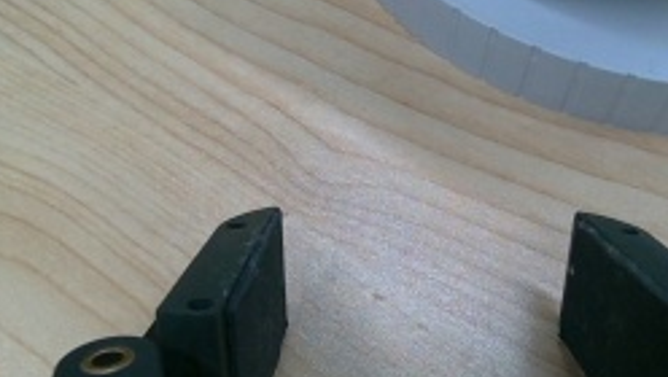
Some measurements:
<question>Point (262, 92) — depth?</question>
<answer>14 centimeters</answer>
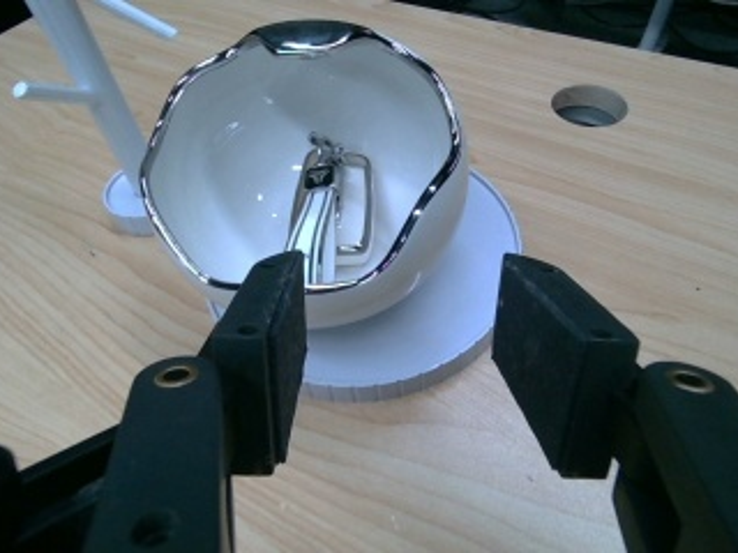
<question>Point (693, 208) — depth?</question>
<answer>28 centimeters</answer>
